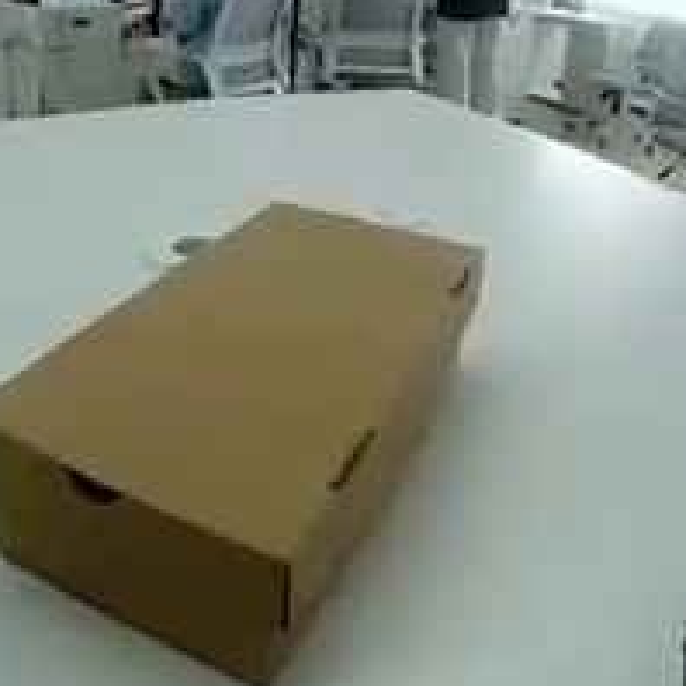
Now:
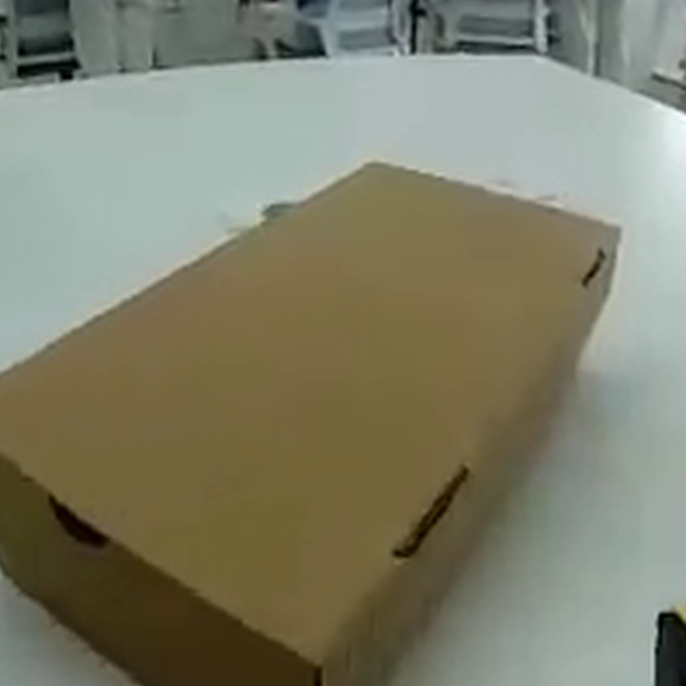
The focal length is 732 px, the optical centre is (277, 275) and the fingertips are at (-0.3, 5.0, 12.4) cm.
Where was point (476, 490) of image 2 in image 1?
[382, 450]
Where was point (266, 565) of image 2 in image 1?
[238, 500]
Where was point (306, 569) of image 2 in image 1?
[268, 501]
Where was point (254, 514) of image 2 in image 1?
[224, 468]
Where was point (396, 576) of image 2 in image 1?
[332, 503]
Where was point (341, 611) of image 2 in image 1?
[302, 523]
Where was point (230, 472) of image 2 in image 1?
[200, 442]
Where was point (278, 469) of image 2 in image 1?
[236, 437]
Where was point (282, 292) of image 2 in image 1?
[215, 314]
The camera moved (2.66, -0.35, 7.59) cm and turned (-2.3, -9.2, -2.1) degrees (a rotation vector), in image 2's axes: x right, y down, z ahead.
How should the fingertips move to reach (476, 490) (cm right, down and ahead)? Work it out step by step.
Same point in image 1: (382, 450)
Lens distortion: too large to triangulate
Estimated depth ≈ 22.4 cm
Right of the camera ≈ 6.4 cm
Down from the camera ≈ 6.9 cm
Offset = (right, down, depth) − fingertips = (6.4, 6.9, 22.4) − (-0.3, 5.0, 12.4) = (6.7, 1.9, 10.0) cm
Between the fingers? no
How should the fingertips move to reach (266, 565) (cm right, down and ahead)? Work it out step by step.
Same point in image 1: (238, 500)
Lens distortion: noticeable, but triangulation still works here
With the camera's turn undone = (238, 500) rotated by (2.3, 9.2, 2.1) degrees = (348, 469)
Shift in y = 469 − 565 = -96 px
Pixels from centre = 469 − 275 = 194 px
Depth = (focal length × move down − pixels from centre × move ahead) ÷ shift = (732 × (-0.35) − 194 × 7.59) ÷ (-96) = (-256.2 − 1472.46) ÷ (-96) = -1728.66 ÷ (-96) = 18.0 cm
Right of the camera ≈ -0.3 cm
Down from the camera ≈ 7.5 cm
Offset = (right, down, depth) − fingertips = (-0.3, 7.5, 18.0) − (-0.3, 5.0, 12.4) = (0.0, 2.5, 5.6) cm
Between the fingers? no
